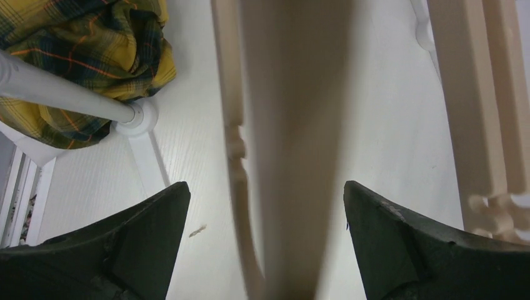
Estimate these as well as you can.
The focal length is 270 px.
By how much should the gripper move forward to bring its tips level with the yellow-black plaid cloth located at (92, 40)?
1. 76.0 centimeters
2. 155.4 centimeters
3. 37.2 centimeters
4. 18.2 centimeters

4

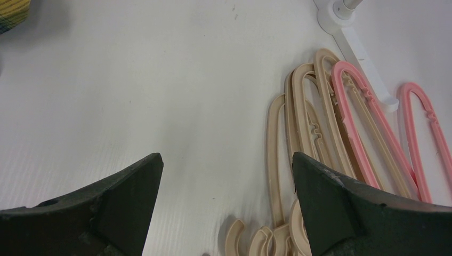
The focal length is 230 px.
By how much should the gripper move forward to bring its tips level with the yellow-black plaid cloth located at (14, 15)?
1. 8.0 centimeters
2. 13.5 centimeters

2

